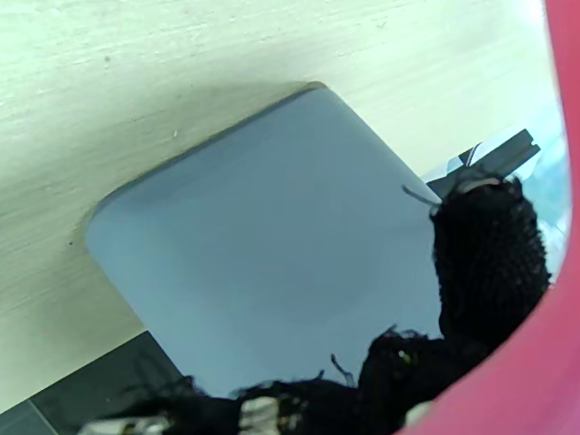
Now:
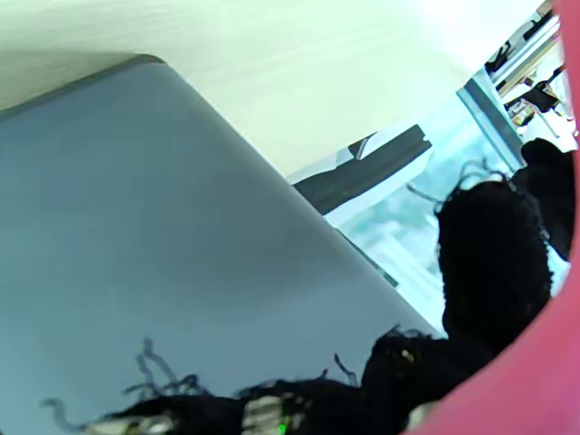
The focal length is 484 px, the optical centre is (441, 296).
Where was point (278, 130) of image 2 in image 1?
[405, 142]
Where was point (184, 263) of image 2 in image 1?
[350, 265]
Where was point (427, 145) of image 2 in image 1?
[535, 149]
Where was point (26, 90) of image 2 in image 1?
[227, 118]
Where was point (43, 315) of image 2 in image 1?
[245, 308]
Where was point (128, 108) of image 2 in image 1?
[305, 129]
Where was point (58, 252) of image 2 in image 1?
[255, 255]
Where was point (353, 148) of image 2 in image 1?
[463, 157]
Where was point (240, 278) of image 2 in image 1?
[396, 278]
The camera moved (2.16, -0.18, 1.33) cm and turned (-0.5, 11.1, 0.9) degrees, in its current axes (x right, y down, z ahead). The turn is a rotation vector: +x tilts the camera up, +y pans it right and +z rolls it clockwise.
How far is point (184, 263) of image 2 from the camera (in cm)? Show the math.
In image 1: (350, 265)
Lens distortion: small
With the camera's turn undone = (350, 265) rotated by (0.5, -11.1, -0.9) degrees = (247, 261)
Shift in x = 247 - 184 = 63 px
Pixels from centre = 247 - 441 = -194 px
Depth = (focal length × move right - pixels from centre × move ahead) / shift = (484 × 2.16 - (-194) × 1.33) / 63 = (1045.44 - (-258.02)) / 63 = 1303.46 / 63 = 20.7 cm
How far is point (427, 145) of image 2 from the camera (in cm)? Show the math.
In image 1: (535, 149)
Lens distortion: small
With the camera's turn undone = (535, 149) rotated by (0.5, -11.1, -0.9) degrees = (438, 146)
Shift in x = 438 - 427 = 11 px
Pixels from centre = 438 - 441 = -3 px
Depth = (focal length × move right - pixels from centre × move ahead) / shift = (484 × 2.16 - (-3) × 1.33) / 11 = (1045.44 - (-3.99)) / 11 = 1049.43 / 11 = 95.4 cm
